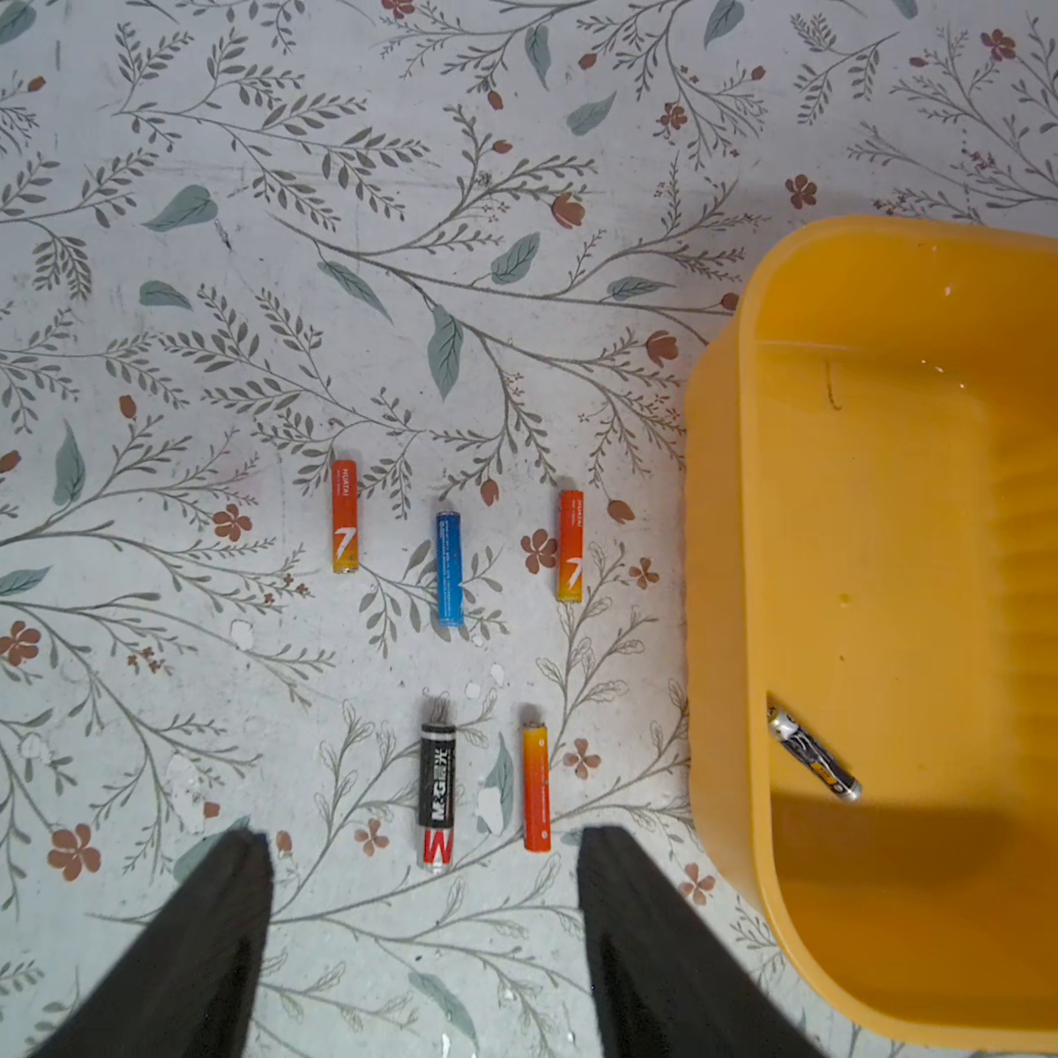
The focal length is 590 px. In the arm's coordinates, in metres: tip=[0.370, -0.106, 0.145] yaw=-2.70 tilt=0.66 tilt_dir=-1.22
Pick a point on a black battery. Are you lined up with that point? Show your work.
Black battery: pixel (437, 795)
Where the gripper would land if it went straight down: (418, 735)
Error right in the image ~ 0.008 m
Error up in the image ~ -0.019 m
Image right, in the arm's axes = (cos(yaw), sin(yaw)) = (cos(-2.70), sin(-2.70)) = (-0.904, -0.427)
Image up, in the arm's axes = (-sin(yaw), cos(yaw)) = (0.427, -0.904)
Move = error right * image right + error up * image up = 0.008 * (-0.904, -0.427) + (-0.019) * (0.427, -0.904) = (-0.015, 0.014) m
Target = tip + move = (0.370, -0.106) + (-0.015, 0.014) = (0.355, -0.092) m
Distance to move = sqrt((-0.015)**2 + 0.014**2) = 0.021 m
Lined up (within 0.02 m)? 0.021 >= 0.02, so no
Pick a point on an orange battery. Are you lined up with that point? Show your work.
Orange battery: pixel (535, 786)
Where the gripper would land if it went straight down: (418, 735)
Error right in the image ~ 0.045 m
Error up in the image ~ -0.018 m
Image right, in the arm's axes = (cos(yaw), sin(yaw)) = (cos(-2.70), sin(-2.70)) = (-0.904, -0.427)
Image up, in the arm's axes = (-sin(yaw), cos(yaw)) = (0.427, -0.904)
Move = error right * image right + error up * image up = 0.045 * (-0.904, -0.427) + (-0.018) * (0.427, -0.904) = (-0.048, -0.003) m
Target = tip + move = (0.370, -0.106) + (-0.048, -0.003) = (0.322, -0.109) m
Distance to move = sqrt((-0.048)**2 + (-0.003)**2) = 0.048 m
Lined up (within 0.02 m)? 0.048 >= 0.02, so no
